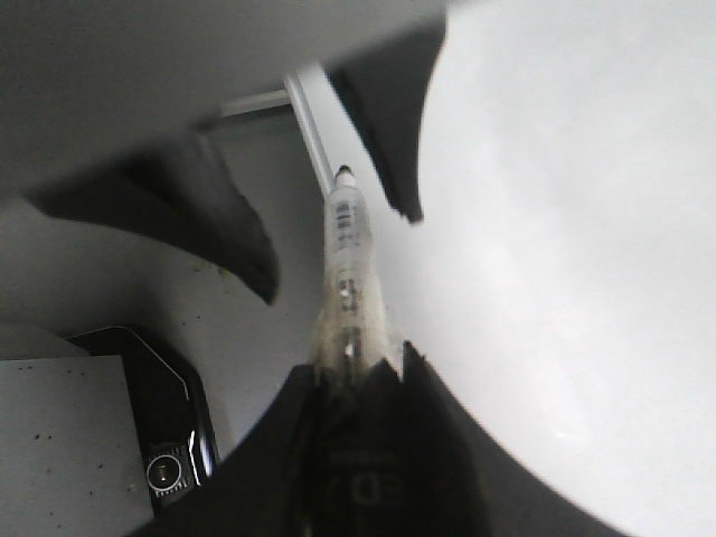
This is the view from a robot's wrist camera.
(1) Give me the depth of the spot at (355, 368).
Solution: 10.9 cm
(2) How much more distant from the viewpoint is the spot at (225, 203) than the spot at (424, 474)?
Solution: 6.4 cm
(3) For my depth test, please say which of the spot at (434, 233) and the spot at (587, 209) is the farther object.
Solution: The spot at (434, 233)
(4) How far away does the spot at (647, 318) sit from the point where this was shot?
Solution: 28.4 cm
